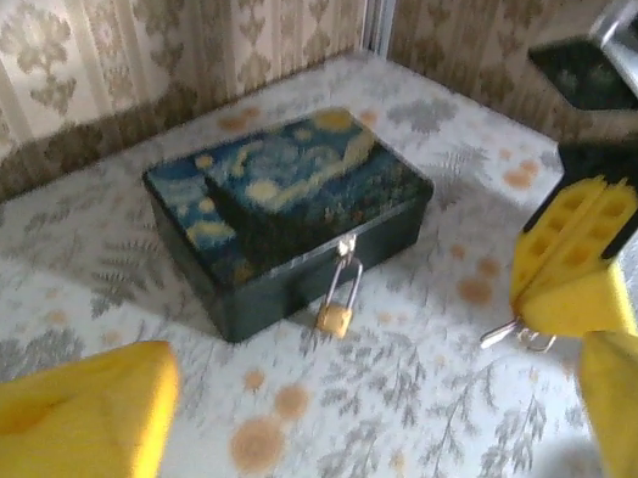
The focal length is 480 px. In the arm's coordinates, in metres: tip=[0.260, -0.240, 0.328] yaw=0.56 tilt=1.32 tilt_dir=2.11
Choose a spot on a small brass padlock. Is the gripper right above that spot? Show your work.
Small brass padlock: at (334, 316)
Where the gripper would land: below the picture
Gap right in the picture: about -0.009 m
Gap up in the picture: about 0.208 m
Picture right, in the arm's axes = (cos(yaw), sin(yaw)) = (cos(0.56), sin(0.56)) = (0.847, 0.531)
Picture up, in the arm's axes = (-sin(yaw), cos(yaw)) = (-0.531, 0.847)
Move = gap right * picture right + gap up * picture up = -0.009 * (0.847, 0.531) + 0.208 * (-0.531, 0.847) = (-0.118, 0.171) m
Goal = tip + move = (0.260, -0.240) + (-0.118, 0.171) = (0.142, -0.069) m
Length of the move = sqrt((-0.118)^2 + 0.171^2) = 0.208 m
Lined up (within 0.02 m)? 0.208 >= 0.02, so no
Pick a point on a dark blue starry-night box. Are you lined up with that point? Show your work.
Dark blue starry-night box: at (278, 198)
Where the gripper would land: below the picture
Gap right in the picture: about -0.069 m
Gap up in the picture: about 0.290 m
Picture right, in the arm's axes = (cos(yaw), sin(yaw)) = (cos(0.56), sin(0.56)) = (0.847, 0.531)
Picture up, in the arm's axes = (-sin(yaw), cos(yaw)) = (-0.531, 0.847)
Move = gap right * picture right + gap up * picture up = -0.069 * (0.847, 0.531) + 0.290 * (-0.531, 0.847) = (-0.212, 0.209) m
Goal = tip + move = (0.260, -0.240) + (-0.212, 0.209) = (0.048, -0.031) m
Length of the move = sqrt((-0.212)^2 + 0.209^2) = 0.298 m
Lined up (within 0.02 m)? 0.298 >= 0.02, so no
